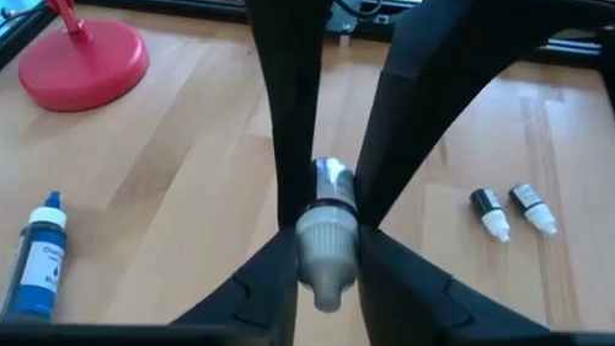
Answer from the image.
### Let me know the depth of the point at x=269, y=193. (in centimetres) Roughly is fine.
About 37 centimetres.

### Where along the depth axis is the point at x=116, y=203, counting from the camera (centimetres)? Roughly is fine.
Roughly 36 centimetres from the viewpoint.

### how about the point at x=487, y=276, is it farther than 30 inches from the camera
no

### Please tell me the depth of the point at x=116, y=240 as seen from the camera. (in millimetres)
Roughly 337 millimetres.

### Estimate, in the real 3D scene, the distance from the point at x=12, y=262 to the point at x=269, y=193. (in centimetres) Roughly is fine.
I'd say 22 centimetres.

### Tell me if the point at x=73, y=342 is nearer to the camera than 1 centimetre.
no

